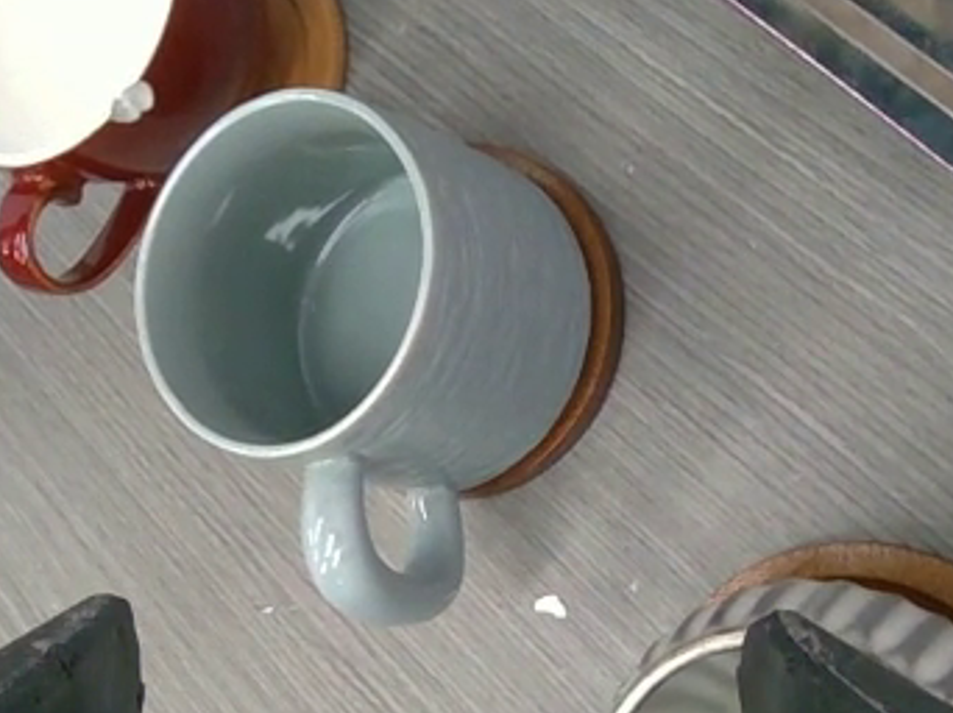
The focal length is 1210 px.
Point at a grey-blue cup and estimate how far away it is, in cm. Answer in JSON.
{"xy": [366, 285], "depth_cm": 38.6}
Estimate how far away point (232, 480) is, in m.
0.42
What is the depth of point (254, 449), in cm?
29.3
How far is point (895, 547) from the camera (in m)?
0.31
